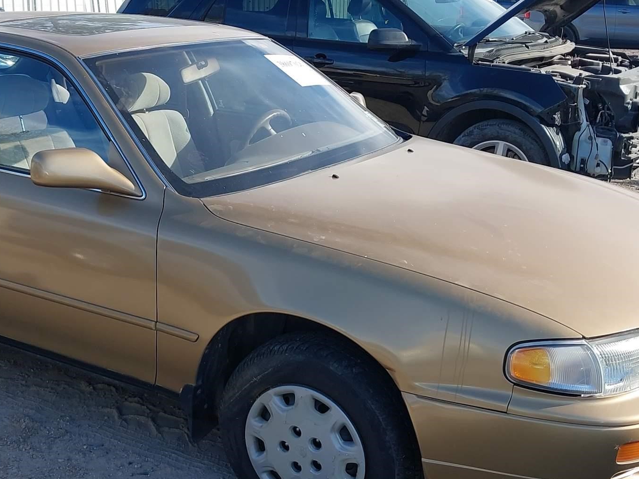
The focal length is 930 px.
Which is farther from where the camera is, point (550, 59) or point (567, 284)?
point (550, 59)

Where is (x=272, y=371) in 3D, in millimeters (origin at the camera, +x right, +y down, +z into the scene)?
(-163, 449, 3169)

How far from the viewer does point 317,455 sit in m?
3.19

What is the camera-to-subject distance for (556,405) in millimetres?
2817

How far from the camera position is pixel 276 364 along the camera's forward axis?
3.16 metres

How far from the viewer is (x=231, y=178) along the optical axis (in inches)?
140

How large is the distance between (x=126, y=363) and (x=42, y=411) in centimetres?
79

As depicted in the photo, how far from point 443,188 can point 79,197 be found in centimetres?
143

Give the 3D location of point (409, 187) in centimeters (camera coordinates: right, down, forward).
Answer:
(35, -21, 369)

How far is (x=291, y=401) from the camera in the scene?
323 centimetres

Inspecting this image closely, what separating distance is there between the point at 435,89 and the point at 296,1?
148cm

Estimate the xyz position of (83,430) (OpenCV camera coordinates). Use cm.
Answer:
(-101, 82, 392)

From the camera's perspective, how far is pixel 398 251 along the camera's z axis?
308cm

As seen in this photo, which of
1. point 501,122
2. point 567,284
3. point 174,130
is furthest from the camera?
point 501,122

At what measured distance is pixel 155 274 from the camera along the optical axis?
11.0 feet

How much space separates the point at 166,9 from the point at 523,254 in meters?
5.92

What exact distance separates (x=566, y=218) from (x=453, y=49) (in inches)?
155

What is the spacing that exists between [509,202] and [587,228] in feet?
1.05

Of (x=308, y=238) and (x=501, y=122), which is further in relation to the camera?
(x=501, y=122)

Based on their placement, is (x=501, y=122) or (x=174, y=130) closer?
(x=174, y=130)

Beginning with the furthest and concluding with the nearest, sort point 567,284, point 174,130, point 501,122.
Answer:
point 501,122 → point 174,130 → point 567,284

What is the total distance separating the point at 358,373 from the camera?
304cm

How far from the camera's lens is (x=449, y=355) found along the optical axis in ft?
9.49
